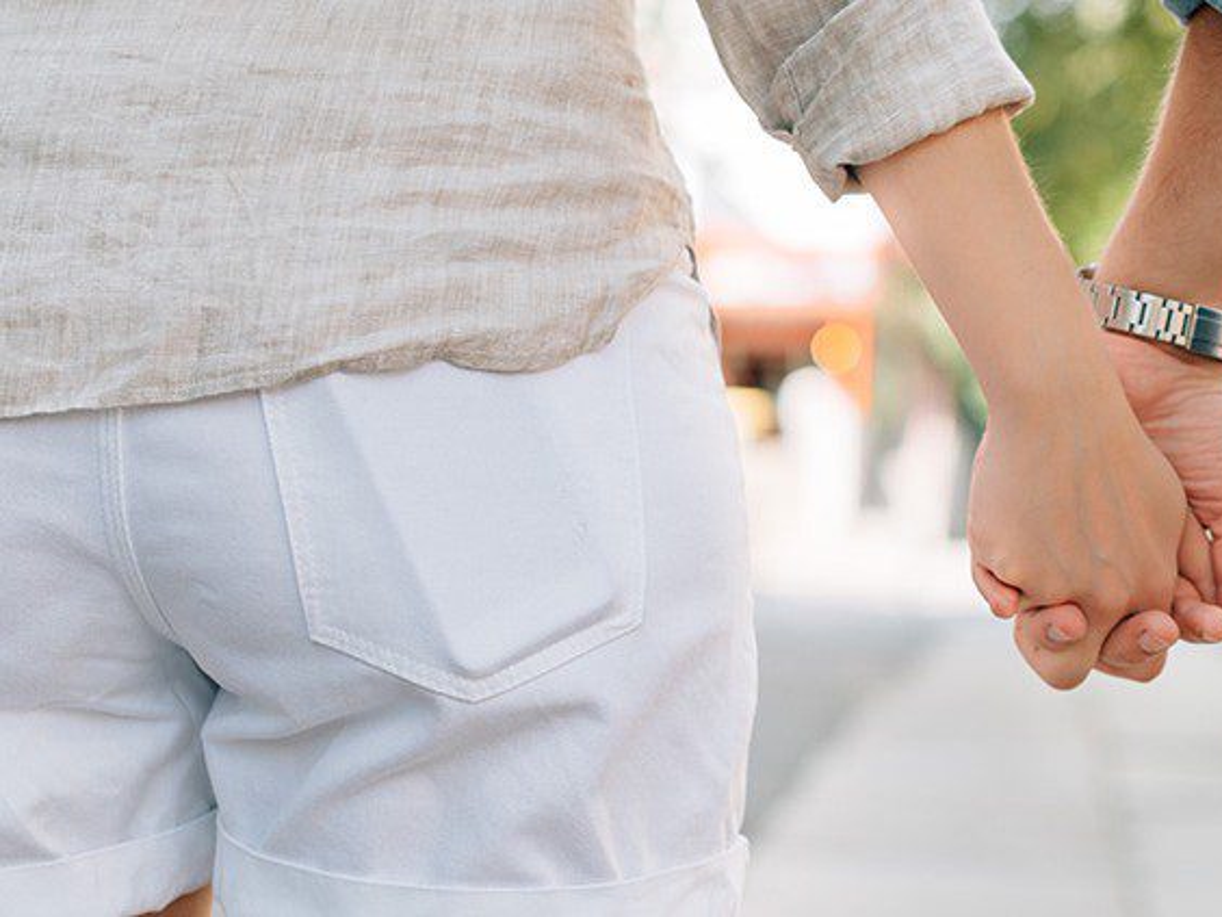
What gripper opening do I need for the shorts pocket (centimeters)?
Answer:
11 cm
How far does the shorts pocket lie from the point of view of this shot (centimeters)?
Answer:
104 cm
